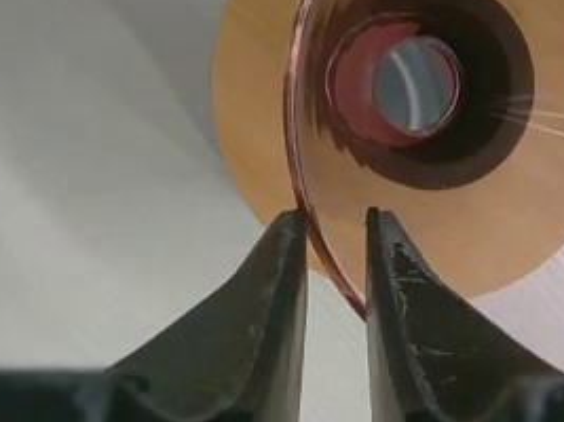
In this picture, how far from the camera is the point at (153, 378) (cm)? 8.0 centimetres
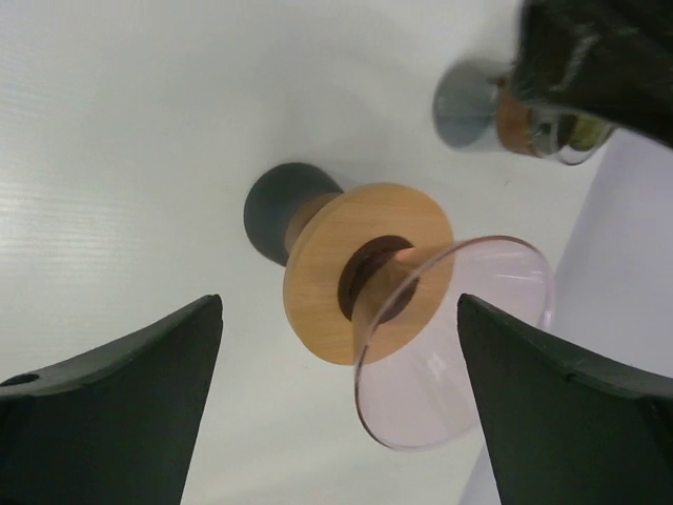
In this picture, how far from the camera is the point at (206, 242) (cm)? 34.0 centimetres
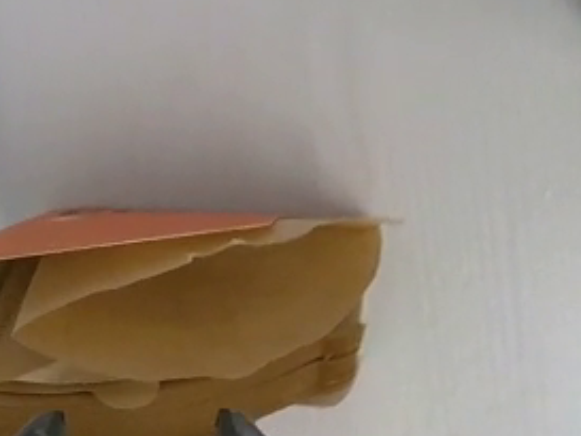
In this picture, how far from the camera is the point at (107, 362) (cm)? 21.4 centimetres
